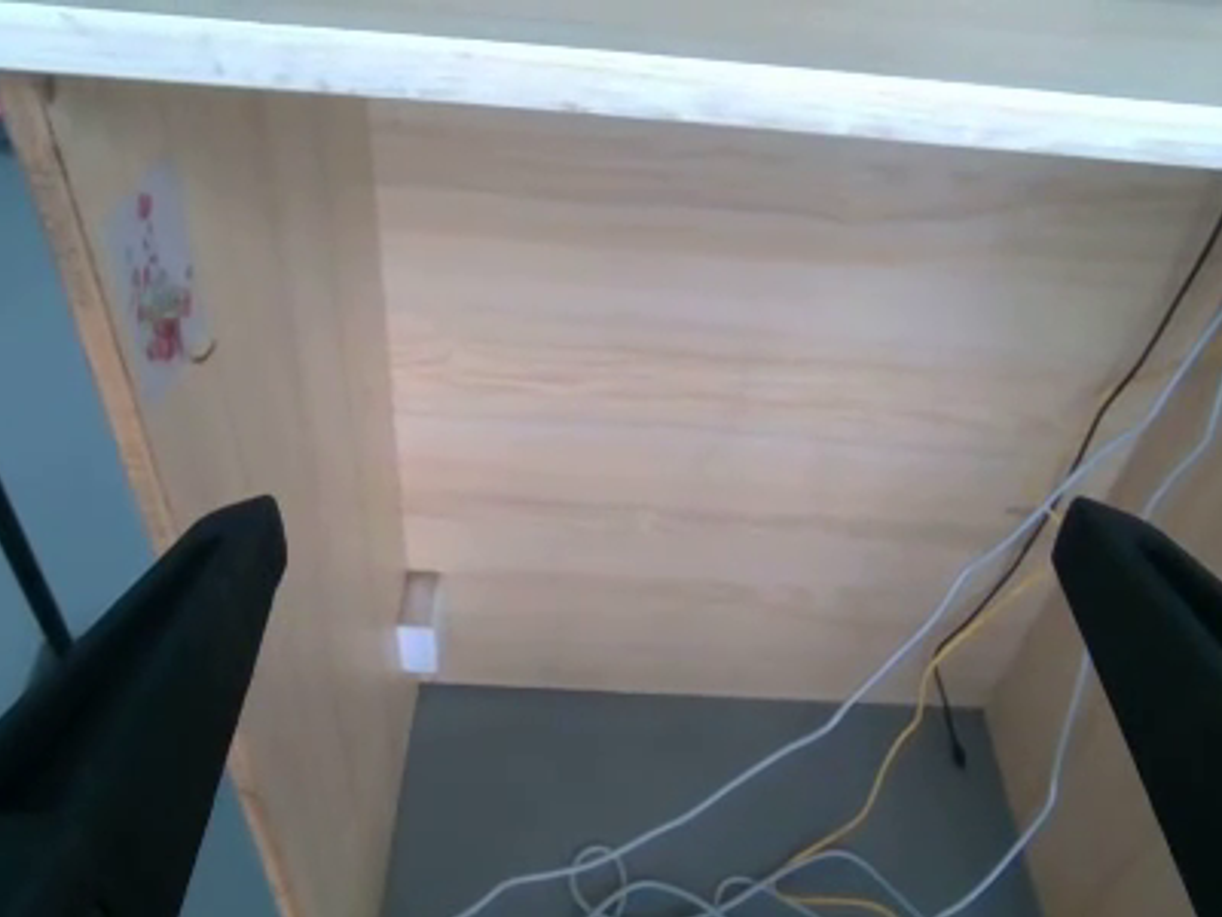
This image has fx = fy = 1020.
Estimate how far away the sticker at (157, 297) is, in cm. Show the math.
Actual size ≈ 7.9 cm
Edges: (136, 189), (175, 381)
Apparent size = sqrt((175 - 136)^2 + (381 - 189)^2) = 196 px
Distance from the camera = focal length * actual size / apparent size = 1020 * 7.9 / 196 = 41.1 cm
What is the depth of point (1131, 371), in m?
1.00
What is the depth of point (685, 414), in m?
1.04
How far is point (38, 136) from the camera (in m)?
0.30
